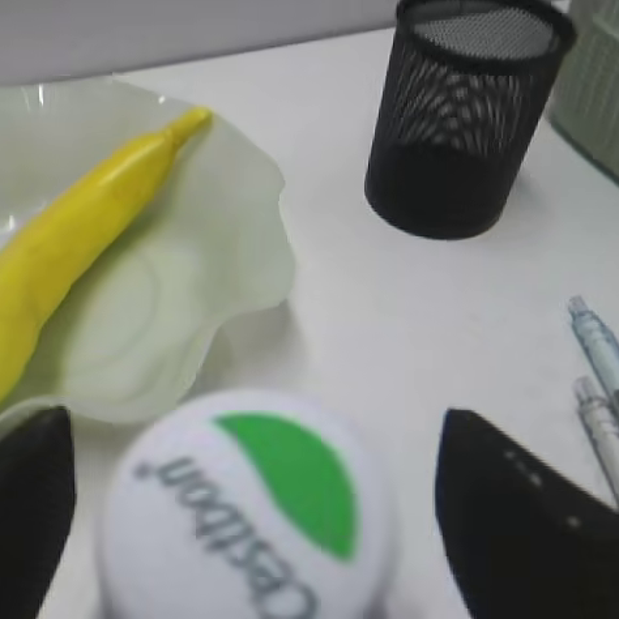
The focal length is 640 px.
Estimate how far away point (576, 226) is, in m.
0.345
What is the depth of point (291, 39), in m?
0.494
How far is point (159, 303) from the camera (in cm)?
29.4
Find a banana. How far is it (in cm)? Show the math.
Pixel: (42, 273)
Endpoints: (18, 231), (80, 276)
Apparent size = sqrt((80 - 18)^2 + (276 - 231)^2) = 77 px
True size ≈ 3.2 cm
Distance from the camera = focal length * true size / apparent size = 640 * 3.2 / 77 = 26.6 cm
